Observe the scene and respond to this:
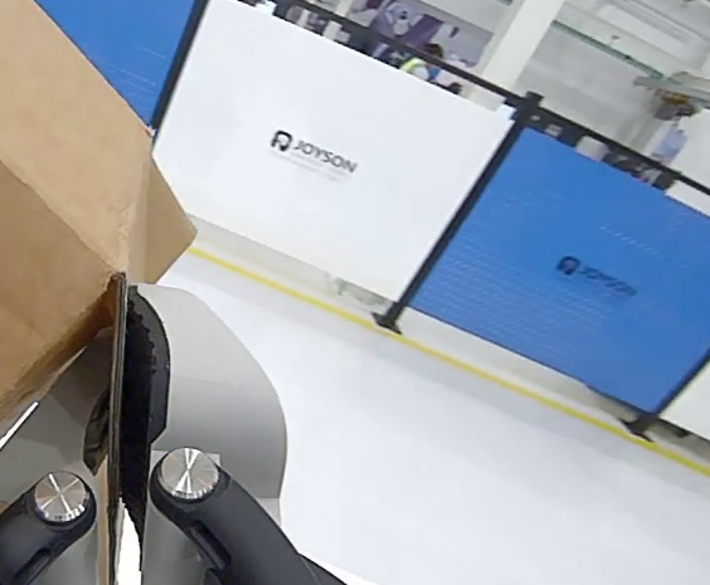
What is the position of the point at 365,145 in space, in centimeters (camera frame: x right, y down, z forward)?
(2.0, -64.1, 285.9)

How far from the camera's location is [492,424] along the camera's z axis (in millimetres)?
2689

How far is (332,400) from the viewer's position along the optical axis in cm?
216.9

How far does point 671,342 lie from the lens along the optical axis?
3.376 metres

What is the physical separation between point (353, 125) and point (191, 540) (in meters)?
2.845

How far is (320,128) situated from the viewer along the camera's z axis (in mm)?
2805

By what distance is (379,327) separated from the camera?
3004 millimetres

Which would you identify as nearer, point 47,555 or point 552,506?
point 47,555

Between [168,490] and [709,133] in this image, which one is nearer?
[168,490]

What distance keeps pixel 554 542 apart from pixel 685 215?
5.443 feet

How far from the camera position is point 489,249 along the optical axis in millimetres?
3073

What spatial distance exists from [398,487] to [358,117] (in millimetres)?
1621

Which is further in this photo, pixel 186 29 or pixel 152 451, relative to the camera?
pixel 186 29

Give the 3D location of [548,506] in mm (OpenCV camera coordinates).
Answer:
(642, 749, 2337)

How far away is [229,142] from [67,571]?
2.842 m

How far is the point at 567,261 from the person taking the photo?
10.237 ft

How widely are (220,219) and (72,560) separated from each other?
294.5cm

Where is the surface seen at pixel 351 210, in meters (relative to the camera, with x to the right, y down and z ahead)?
(-0.044, -0.367, 2.968)

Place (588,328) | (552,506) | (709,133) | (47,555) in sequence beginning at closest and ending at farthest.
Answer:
1. (47,555)
2. (552,506)
3. (588,328)
4. (709,133)

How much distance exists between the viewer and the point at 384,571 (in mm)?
1566

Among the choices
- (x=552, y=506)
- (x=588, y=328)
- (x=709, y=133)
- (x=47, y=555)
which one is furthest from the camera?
(x=709, y=133)

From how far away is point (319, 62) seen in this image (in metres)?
2.717

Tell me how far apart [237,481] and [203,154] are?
9.347 feet
